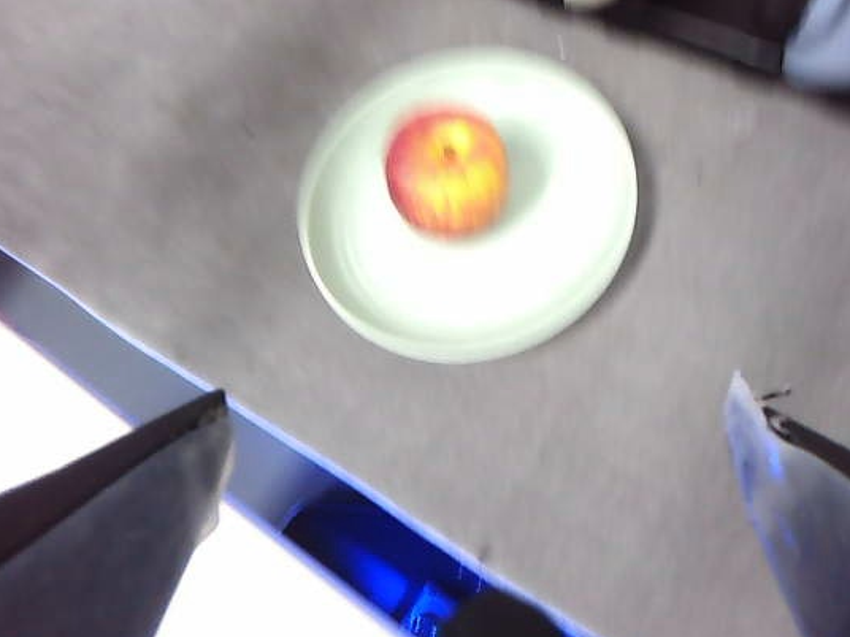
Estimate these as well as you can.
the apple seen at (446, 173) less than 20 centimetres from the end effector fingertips No
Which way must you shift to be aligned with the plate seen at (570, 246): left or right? right
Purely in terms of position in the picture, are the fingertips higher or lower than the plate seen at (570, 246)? Lower
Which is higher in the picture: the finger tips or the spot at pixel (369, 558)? The finger tips
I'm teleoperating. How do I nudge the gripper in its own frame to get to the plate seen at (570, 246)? 4.9 centimetres right, then 6.3 centimetres down, then 27.6 centimetres forward
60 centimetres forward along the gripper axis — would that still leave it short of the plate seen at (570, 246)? No
